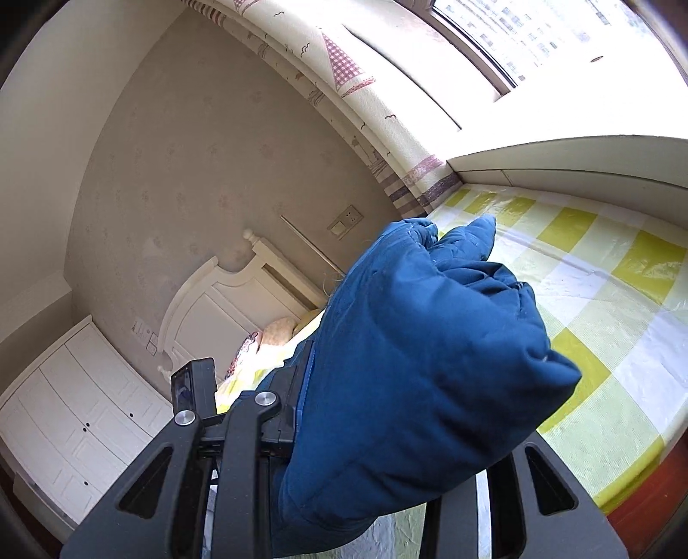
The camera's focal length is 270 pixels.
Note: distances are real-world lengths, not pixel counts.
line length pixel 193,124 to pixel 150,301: 125 cm
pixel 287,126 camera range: 111 cm
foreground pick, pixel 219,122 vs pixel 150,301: pixel 219,122
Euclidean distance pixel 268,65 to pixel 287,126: 40 cm
